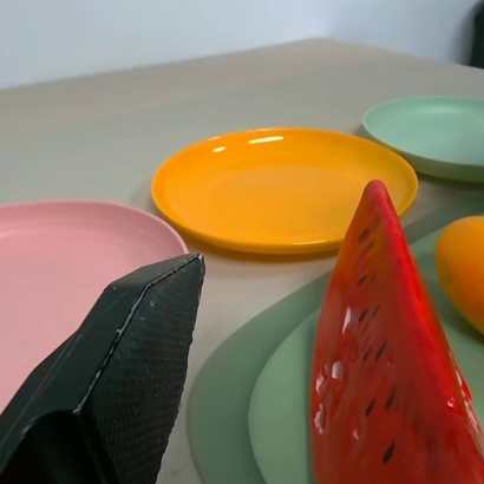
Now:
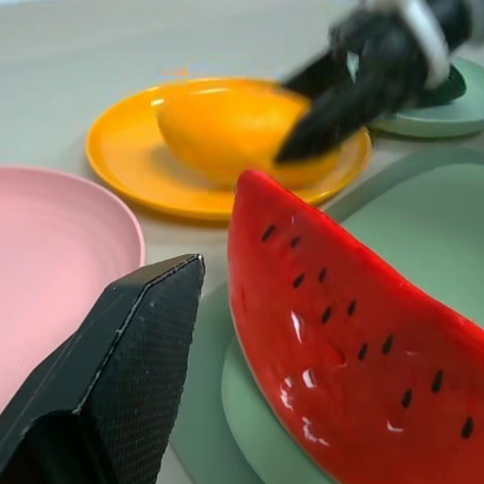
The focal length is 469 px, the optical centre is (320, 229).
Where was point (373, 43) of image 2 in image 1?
moved
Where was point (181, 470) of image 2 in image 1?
out of view
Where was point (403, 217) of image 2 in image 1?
hidden
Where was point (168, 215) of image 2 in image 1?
[218, 247]
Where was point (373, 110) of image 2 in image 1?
moved
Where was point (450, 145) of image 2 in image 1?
out of view
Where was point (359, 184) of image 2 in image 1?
[405, 225]
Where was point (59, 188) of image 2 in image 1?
[123, 219]
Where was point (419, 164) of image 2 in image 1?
[469, 208]
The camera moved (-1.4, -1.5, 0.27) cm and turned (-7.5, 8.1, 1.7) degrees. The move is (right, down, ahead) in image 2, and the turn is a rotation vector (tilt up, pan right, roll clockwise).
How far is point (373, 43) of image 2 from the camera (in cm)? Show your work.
In image 1: it moved, so can't triangulate
Depth by eye: about 26.1 cm
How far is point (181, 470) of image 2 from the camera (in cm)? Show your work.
In image 1: out of view, so can't triangulate
Depth by eye: about 16.4 cm
